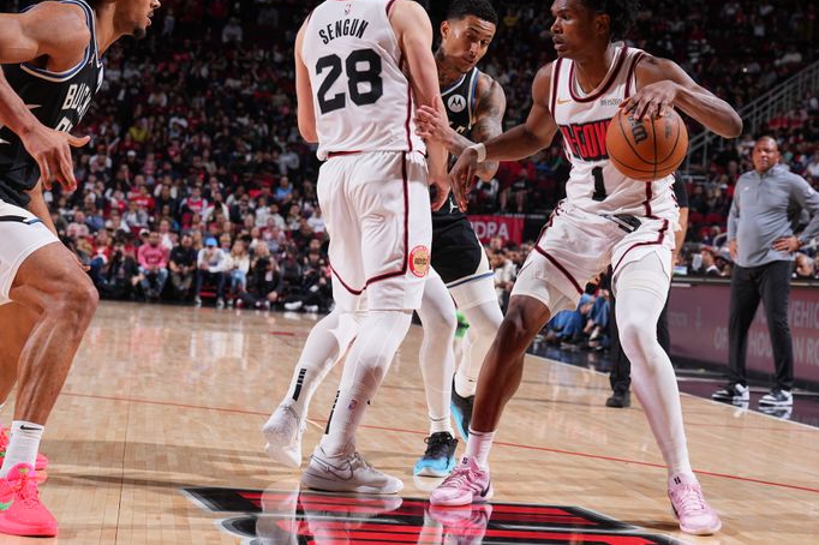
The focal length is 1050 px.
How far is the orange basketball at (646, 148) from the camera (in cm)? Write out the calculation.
Endpoints: (605, 144), (688, 144)
Real size ≈ 29.2 cm
Size in the image = 688 - 605 = 83 px
Depth = focal length × real size / size in the image = 1050 × 29.2 / 83 = 369.4 cm
